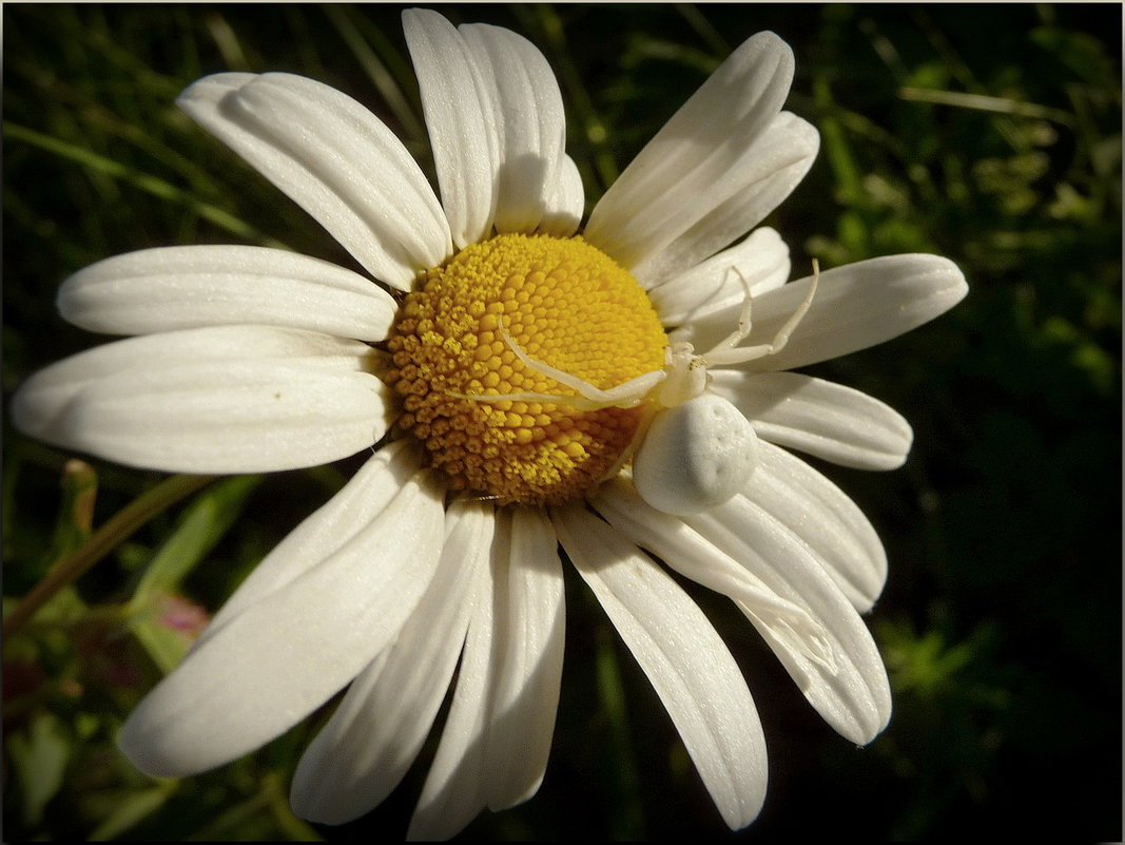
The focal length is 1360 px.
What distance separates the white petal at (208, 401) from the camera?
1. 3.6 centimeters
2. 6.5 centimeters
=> 2
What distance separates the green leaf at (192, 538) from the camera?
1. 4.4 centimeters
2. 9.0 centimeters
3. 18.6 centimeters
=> 2
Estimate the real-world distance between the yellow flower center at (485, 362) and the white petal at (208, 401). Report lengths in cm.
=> 1.6 centimeters
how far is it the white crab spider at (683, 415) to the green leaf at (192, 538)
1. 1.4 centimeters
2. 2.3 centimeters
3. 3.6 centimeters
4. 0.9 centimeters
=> 3
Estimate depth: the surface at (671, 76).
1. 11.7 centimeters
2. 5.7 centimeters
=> 1
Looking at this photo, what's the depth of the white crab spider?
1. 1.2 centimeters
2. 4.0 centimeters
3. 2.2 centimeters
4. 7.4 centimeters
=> 4
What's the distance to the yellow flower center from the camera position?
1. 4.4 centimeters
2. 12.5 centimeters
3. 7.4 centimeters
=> 3
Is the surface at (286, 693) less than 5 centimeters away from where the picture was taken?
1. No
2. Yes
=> 1
